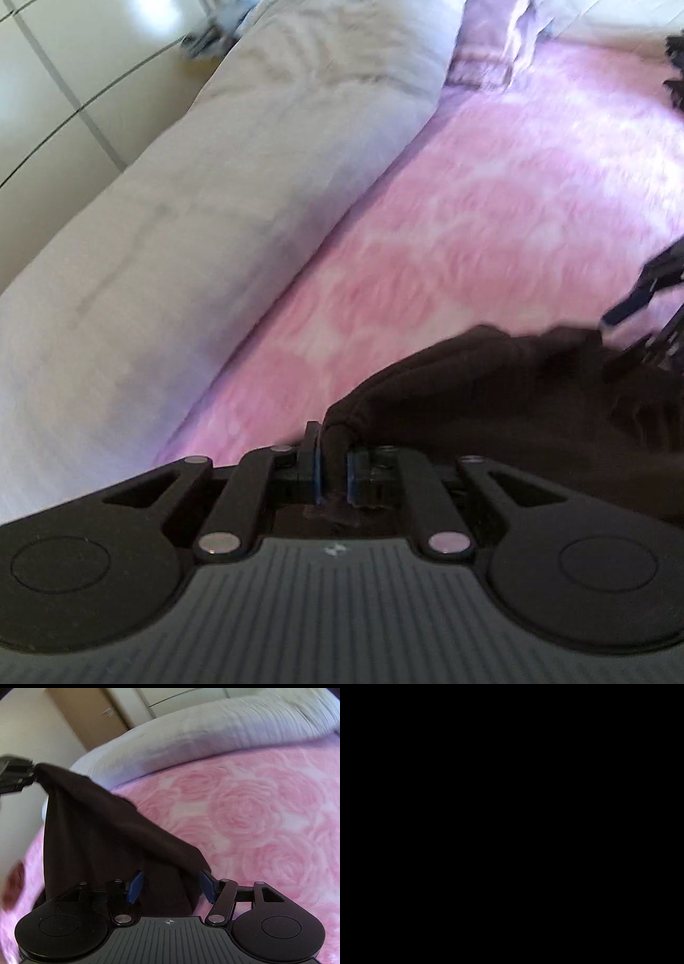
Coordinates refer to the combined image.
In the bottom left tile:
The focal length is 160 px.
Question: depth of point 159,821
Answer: 36.5 centimetres

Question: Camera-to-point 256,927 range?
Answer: 4.6 centimetres

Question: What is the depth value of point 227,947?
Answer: 4.0 centimetres

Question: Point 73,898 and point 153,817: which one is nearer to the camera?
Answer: point 73,898

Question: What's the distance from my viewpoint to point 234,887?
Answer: 8.7 centimetres

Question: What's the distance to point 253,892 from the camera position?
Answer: 7.6 centimetres

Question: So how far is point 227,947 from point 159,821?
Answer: 33.6 centimetres

